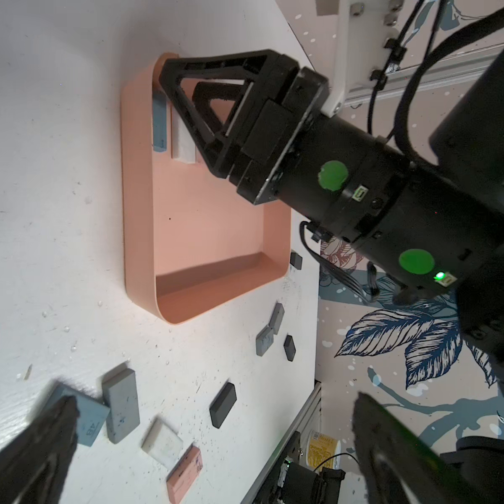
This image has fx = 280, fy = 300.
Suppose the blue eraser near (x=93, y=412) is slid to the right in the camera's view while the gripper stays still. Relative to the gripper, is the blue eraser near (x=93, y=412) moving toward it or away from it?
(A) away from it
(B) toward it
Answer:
B
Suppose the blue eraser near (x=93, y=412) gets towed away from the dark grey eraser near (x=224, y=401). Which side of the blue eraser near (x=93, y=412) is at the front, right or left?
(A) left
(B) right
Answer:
A
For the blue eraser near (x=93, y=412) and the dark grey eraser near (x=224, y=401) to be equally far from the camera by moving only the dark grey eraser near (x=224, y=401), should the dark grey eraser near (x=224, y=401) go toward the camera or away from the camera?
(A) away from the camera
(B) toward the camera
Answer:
B
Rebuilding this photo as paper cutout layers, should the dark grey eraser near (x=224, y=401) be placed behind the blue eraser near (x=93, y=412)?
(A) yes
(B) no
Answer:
A
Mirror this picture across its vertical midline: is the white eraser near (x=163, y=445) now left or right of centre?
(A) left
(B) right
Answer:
B
